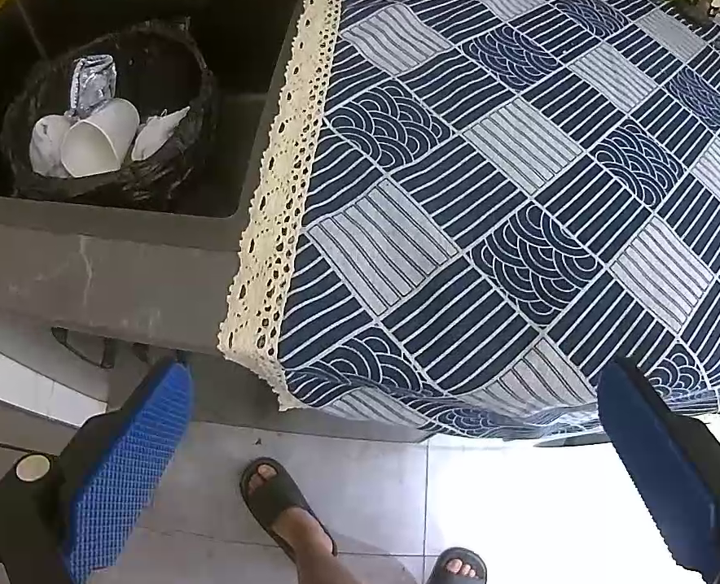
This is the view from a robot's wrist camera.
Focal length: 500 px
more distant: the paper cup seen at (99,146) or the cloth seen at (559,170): The paper cup
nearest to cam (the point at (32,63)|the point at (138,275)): The point at (138,275)
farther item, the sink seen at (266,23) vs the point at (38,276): The sink seen at (266,23)
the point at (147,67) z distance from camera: 51.6 cm
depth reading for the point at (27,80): 45.5 cm
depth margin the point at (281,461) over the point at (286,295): 80.5 cm
